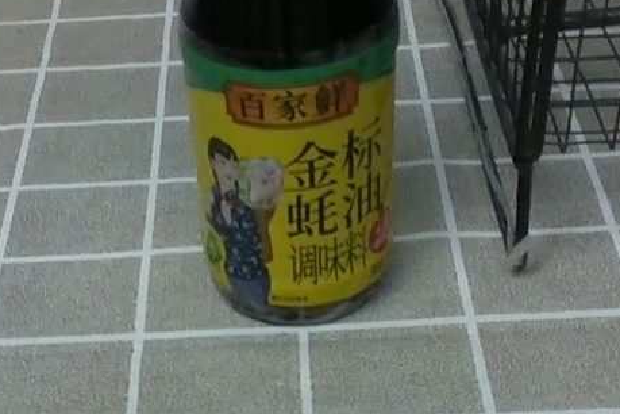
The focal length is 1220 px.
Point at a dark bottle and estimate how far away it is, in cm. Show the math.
Position in the image: (293, 123)
Opposite edges: (188, 88), (395, 88)
Size in the image = 395 - 188 = 207 px
True size ~ 5.5 cm
Distance from the camera = focal length * true size / size in the image = 1220 * 5.5 / 207 = 32.4 cm
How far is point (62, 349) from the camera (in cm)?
36.6
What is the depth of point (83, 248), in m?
0.404
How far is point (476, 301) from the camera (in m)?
0.368
